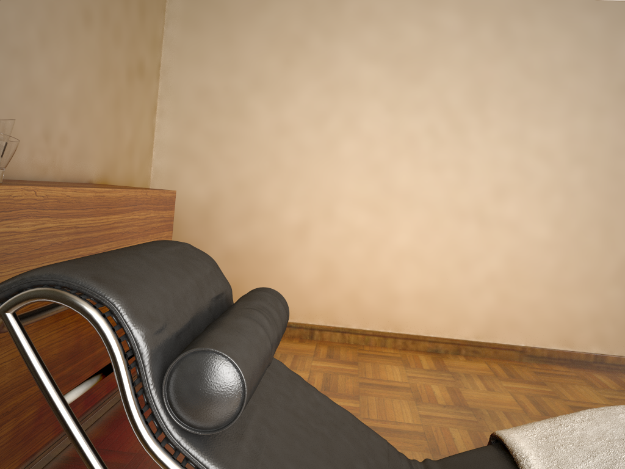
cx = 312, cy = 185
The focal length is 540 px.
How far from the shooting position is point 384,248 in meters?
3.47

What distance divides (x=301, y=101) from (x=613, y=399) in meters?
2.44

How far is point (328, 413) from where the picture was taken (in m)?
1.24

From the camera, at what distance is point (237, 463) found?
0.83m

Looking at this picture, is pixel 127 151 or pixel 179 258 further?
pixel 127 151

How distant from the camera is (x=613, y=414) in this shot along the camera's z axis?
1239 mm

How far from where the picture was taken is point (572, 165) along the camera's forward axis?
3.39 metres

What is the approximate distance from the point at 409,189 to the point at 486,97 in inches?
29.9

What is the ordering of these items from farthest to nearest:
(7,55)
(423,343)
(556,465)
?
(423,343)
(7,55)
(556,465)

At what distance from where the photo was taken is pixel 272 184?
11.6 feet

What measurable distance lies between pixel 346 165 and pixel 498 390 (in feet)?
5.14

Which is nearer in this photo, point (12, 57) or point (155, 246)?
point (155, 246)

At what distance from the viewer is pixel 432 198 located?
11.3 ft

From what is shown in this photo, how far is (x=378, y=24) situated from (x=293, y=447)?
2.97 meters

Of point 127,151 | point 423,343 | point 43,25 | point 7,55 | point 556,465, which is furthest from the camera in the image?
point 423,343

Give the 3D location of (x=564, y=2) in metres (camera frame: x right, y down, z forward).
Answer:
(1.60, -1.16, 3.42)

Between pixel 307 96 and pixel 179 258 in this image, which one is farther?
pixel 307 96

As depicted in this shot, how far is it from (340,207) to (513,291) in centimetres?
121

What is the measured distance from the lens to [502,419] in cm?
243

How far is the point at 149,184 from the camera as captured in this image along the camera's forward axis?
11.7 feet

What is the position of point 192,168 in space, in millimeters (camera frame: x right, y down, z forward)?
(-793, -117, 3563)

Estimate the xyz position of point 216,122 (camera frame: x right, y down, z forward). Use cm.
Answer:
(-63, -42, 356)

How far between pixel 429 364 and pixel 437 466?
196cm
